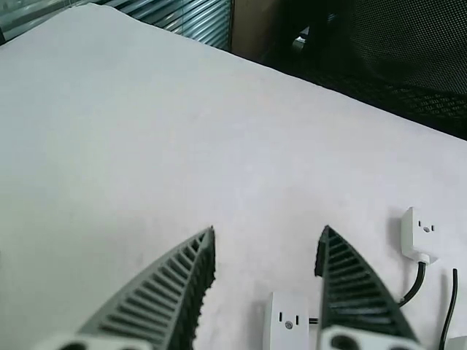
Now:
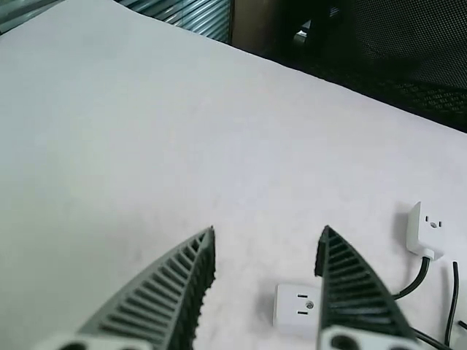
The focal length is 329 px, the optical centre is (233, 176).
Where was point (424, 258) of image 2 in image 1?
[420, 263]
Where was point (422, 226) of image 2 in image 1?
[415, 231]
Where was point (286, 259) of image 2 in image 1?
[283, 264]
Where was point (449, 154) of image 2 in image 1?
[445, 159]
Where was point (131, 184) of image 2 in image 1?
[132, 190]
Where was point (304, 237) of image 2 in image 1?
[301, 242]
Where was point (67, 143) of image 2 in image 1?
[69, 150]
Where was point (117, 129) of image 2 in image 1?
[117, 136]
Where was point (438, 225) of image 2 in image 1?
[431, 229]
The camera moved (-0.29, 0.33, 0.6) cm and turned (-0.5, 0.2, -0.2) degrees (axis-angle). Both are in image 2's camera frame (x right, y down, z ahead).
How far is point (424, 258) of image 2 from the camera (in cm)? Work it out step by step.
Same point in image 1: (420, 263)
Lens distortion: small
With the camera's turn undone = (420, 263) rotated by (0.5, -0.2, 0.2) degrees = (418, 260)
Parallax in x = 418 - 424 = -6 px, too small to triangulate
Depth ≈ 28.9 cm
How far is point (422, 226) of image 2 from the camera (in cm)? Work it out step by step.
Same point in image 1: (415, 231)
Lens distortion: small
With the camera's turn undone = (415, 231) rotated by (0.5, -0.2, 0.2) degrees = (413, 229)
Parallax in x = 413 - 422 = -9 px, too small to triangulate
Depth ≈ 29.8 cm
